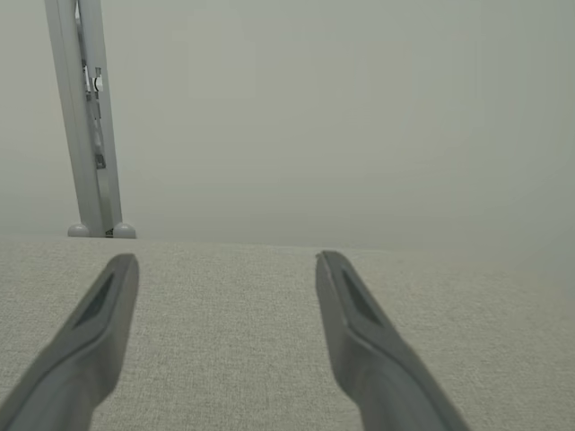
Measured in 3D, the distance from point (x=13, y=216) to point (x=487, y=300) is 72.1cm.
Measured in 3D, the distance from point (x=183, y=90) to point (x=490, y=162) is 47.4cm.
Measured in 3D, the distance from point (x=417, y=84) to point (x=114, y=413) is 58.8cm.
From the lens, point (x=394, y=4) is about 61.8cm away.
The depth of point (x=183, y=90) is 65.2cm.
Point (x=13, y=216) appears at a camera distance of 71.2cm.
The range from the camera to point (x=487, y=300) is 41.9cm.
